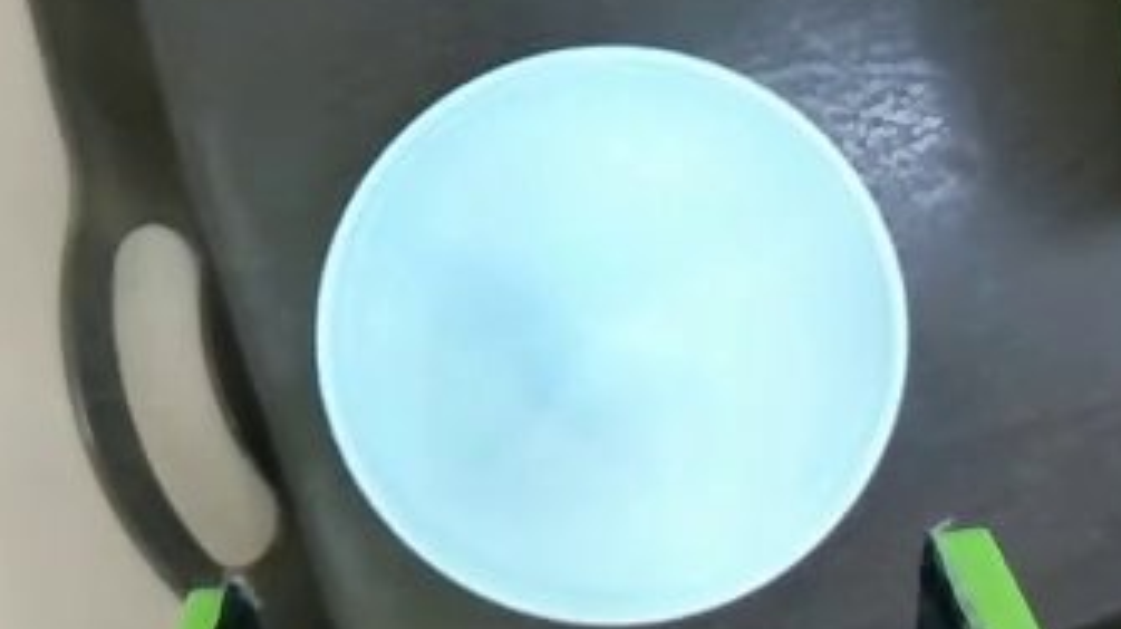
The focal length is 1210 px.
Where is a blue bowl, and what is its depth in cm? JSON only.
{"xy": [610, 332], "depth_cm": 24.9}
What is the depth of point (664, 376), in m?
0.249
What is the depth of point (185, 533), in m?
0.283
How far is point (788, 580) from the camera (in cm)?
28.8
